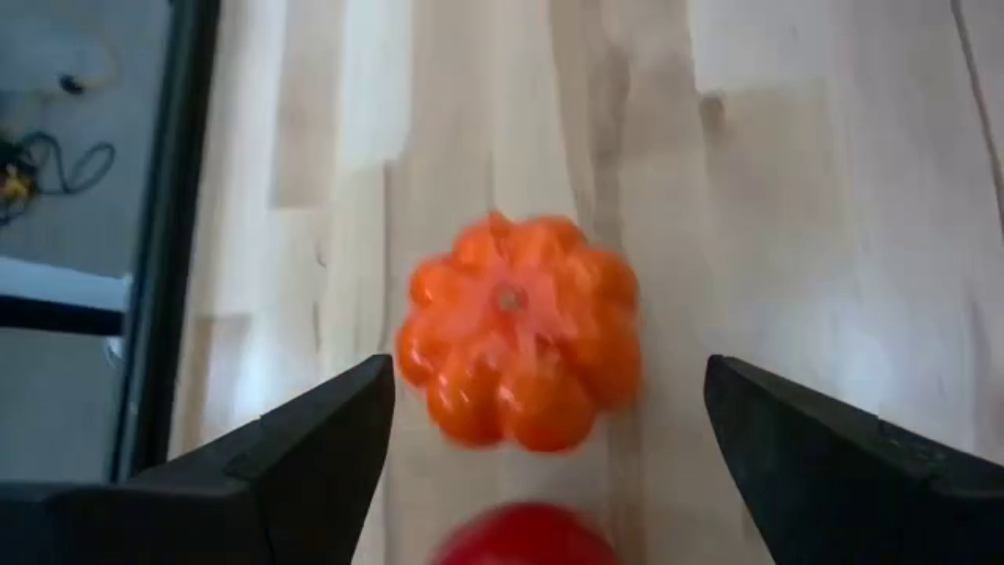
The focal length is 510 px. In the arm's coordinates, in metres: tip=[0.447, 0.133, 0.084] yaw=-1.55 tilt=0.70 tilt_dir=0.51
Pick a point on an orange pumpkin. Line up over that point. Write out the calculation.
Orange pumpkin: at (518, 331)
Where the gripper would land: (591, 385)
Error right in the image ~ -0.018 m
Error up in the image ~ 0.014 m
Image right, in the arm's axes = (cos(yaw), sin(yaw)) = (cos(-1.55), sin(-1.55)) = (0.021, -1.000)
Image up, in the arm's axes = (-sin(yaw), cos(yaw)) = (1.000, 0.021)
Move = error right * image right + error up * image up = -0.018 * (0.021, -1.000) + 0.014 * (1.000, 0.021) = (0.014, 0.018) m
Goal = tip + move = (0.447, 0.133) + (0.014, 0.018) = (0.461, 0.151) m
Length of the move = sqrt(0.014**2 + 0.018**2) = 0.023 m
Already lined up (within 0.02 m)? 0.023 >= 0.02, so no
